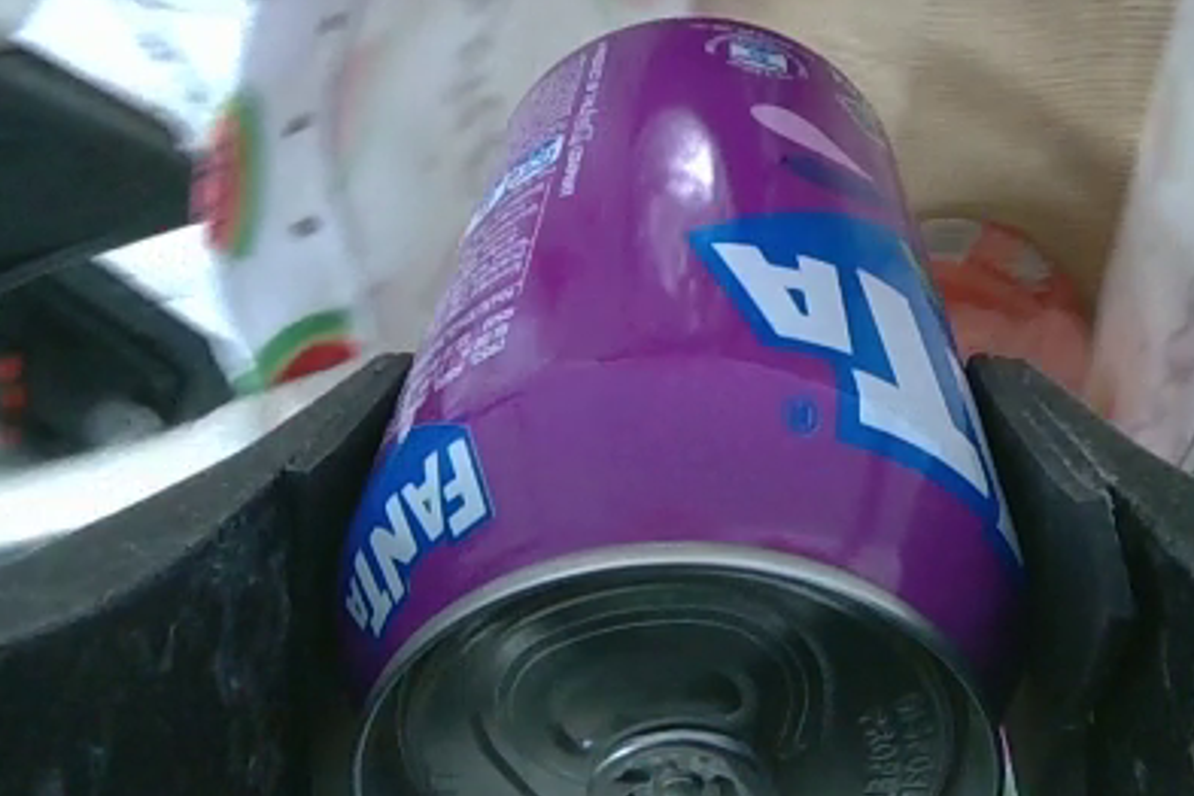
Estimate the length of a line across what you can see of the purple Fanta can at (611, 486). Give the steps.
Real size ≈ 5.6 cm
Opposite edges: (369, 486), (998, 486)
Apparent size = 998 − 369 = 629 px
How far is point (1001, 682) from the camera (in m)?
0.101
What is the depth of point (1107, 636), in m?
0.092
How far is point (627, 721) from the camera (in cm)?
10.0
